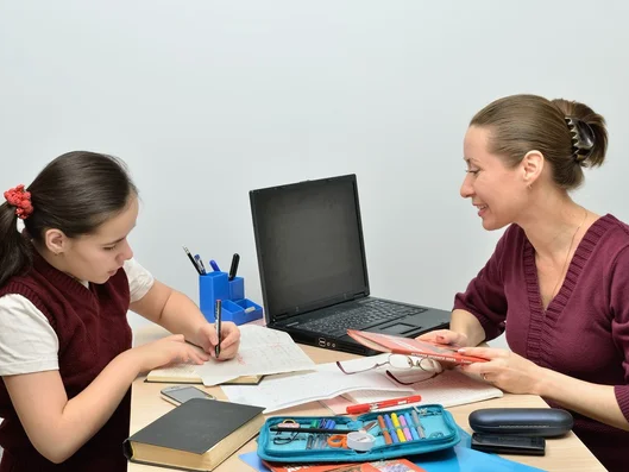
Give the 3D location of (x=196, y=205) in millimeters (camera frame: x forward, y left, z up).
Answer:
(2221, 339, 89)

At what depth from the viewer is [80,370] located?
4.78 feet

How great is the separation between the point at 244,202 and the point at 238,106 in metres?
0.28

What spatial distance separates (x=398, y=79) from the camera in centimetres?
231

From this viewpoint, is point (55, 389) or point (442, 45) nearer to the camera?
point (55, 389)

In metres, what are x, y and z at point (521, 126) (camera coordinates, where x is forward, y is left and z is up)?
(1.48, -0.40, 0.21)

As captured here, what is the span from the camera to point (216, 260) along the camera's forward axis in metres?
2.26

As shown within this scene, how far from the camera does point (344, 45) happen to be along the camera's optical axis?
7.40 feet

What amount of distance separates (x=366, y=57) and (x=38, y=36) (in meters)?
0.92

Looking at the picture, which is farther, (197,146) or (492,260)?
(197,146)

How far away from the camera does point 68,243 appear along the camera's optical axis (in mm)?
1390

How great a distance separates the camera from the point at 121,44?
2.09 m

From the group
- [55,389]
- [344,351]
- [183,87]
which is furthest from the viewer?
[183,87]

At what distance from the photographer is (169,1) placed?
6.92 feet

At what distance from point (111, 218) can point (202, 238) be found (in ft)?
2.77

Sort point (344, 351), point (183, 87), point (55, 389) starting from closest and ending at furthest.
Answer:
point (55, 389)
point (344, 351)
point (183, 87)

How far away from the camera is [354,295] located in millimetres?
2015

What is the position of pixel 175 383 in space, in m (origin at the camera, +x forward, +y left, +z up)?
(1.44, 0.26, -0.28)

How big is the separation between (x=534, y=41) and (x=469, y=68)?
218 millimetres

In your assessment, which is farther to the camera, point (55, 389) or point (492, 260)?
point (492, 260)

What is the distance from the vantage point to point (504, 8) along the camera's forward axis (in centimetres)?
232

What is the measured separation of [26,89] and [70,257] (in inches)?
33.7

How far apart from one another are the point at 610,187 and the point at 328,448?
168cm
